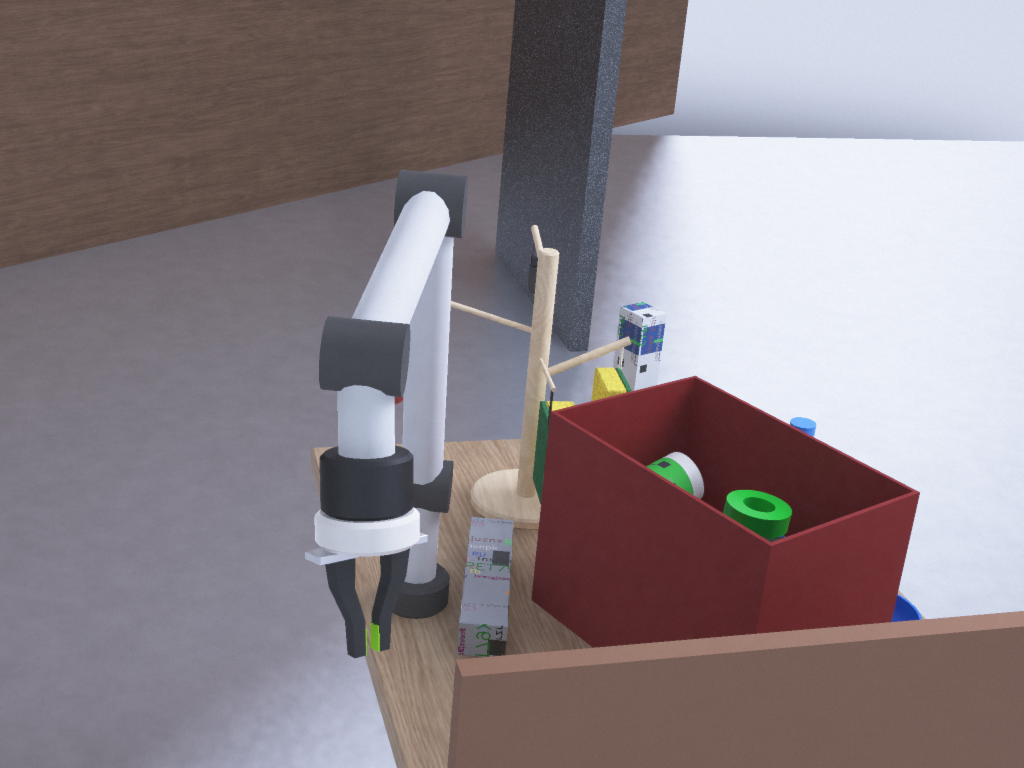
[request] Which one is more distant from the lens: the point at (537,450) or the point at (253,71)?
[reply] Depth comparison of the point at (537,450) and the point at (253,71): the farther is the point at (253,71).
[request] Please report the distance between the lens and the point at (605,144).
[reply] The image puts the point at (605,144) at a depth of 3.62 metres.
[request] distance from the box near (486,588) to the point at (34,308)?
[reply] The segment joining the box near (486,588) and the point at (34,308) has a length of 2.73 metres.
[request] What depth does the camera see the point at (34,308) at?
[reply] The camera sees the point at (34,308) at a depth of 3.81 metres.
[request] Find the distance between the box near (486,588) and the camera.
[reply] The box near (486,588) has a depth from the camera of 1.43 metres.
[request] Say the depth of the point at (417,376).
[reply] The point at (417,376) sits 1.30 metres from the camera.
